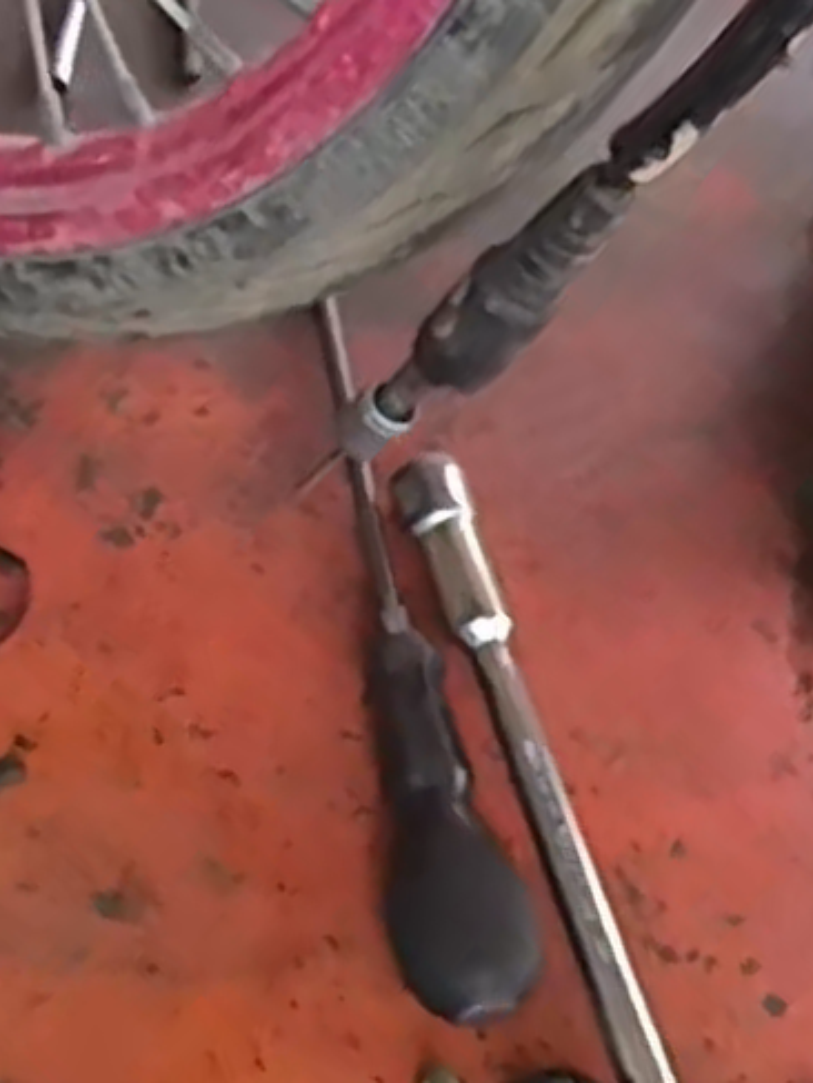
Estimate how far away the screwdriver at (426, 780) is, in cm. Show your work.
Opposite edges: (316, 305), (536, 982)
Real span parallel to the image plane ≈ 20.6 cm
Apparent span = √((536 − 316)² + (982 − 305)²) = 712 px
Focal length ≈ 1520 px
Distance from the camera = focal length × real span ÷ apparent span = 1520 × 20.6 ÷ 712 = 44.0 cm
